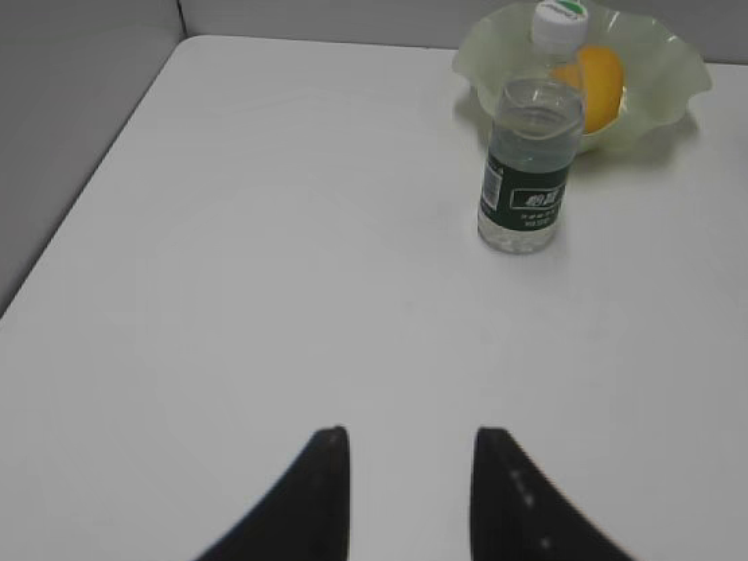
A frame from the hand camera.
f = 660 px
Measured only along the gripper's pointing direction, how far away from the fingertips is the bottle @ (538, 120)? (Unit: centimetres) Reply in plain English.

Measured along the approach axis, the fingertips are short of the bottle @ (538, 120) by 33.0cm.

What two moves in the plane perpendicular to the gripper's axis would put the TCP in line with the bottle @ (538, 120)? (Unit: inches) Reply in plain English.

The in-plane displacement from the gripper axis to the bottle @ (538, 120) amounts to 3.4in to the right and 1.2in up.

